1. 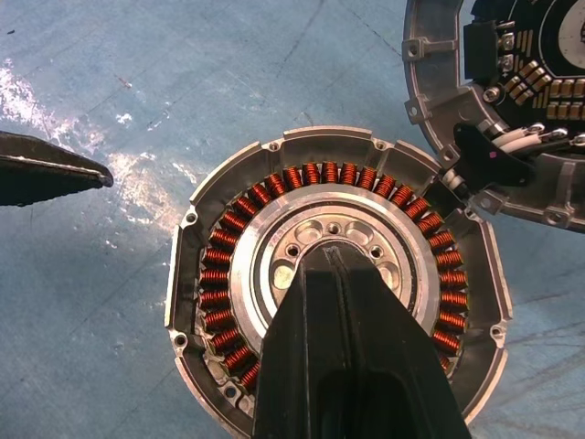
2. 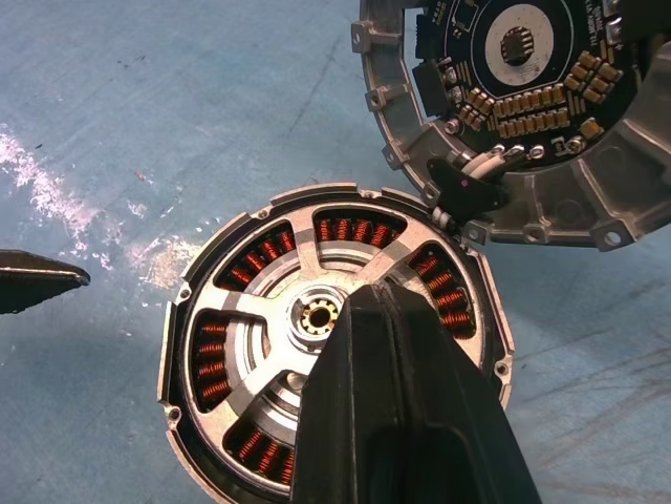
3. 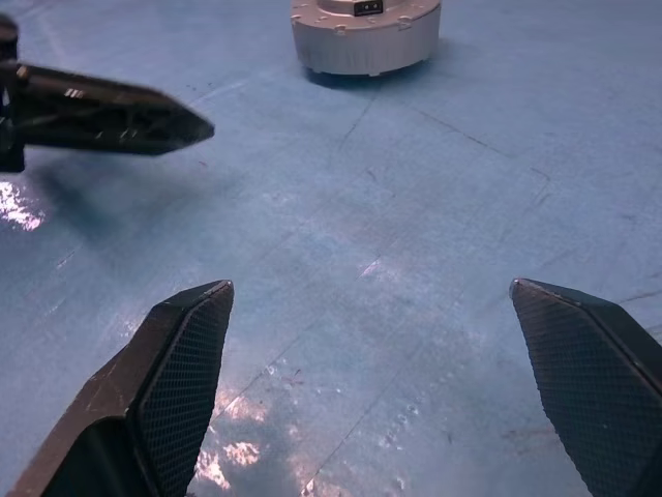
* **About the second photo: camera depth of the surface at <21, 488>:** 13.4 cm
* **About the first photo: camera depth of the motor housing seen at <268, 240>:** 10.9 cm
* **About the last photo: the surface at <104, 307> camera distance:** 16.1 cm
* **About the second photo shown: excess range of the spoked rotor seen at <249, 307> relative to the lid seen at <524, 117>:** 2.6 cm
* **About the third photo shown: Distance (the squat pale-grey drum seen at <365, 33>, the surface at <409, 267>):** 14.8 cm
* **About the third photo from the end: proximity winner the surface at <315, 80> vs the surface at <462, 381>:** the surface at <462, 381>
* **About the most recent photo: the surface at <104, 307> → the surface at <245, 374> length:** 7.0 cm
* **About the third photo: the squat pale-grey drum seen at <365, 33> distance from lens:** 22.8 cm
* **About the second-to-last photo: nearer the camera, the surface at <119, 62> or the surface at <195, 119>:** the surface at <195, 119>
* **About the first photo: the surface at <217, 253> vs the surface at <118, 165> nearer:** the surface at <217, 253>
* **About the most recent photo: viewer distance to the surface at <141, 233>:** 19.0 cm
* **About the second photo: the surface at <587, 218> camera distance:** 8.8 cm
